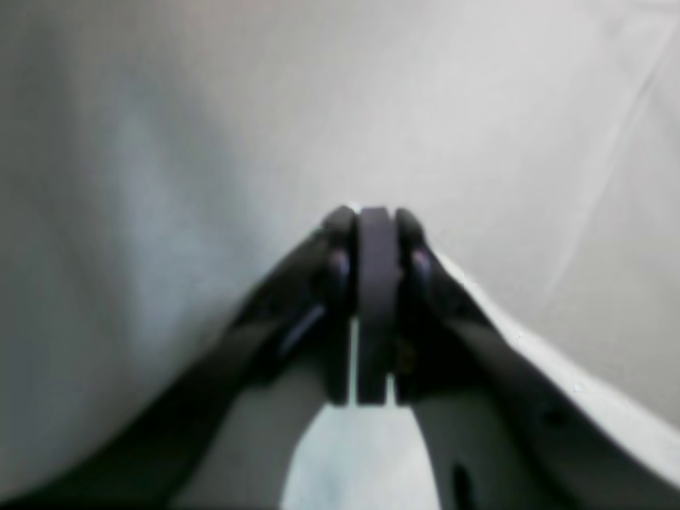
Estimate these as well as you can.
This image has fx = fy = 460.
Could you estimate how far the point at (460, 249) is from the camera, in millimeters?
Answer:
208 mm
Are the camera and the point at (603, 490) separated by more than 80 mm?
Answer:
Nope
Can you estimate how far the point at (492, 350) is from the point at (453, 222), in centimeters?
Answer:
14.3 cm
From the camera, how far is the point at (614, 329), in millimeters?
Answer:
217 mm
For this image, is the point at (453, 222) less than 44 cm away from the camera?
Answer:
Yep
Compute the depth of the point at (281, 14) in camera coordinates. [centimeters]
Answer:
21.0 cm
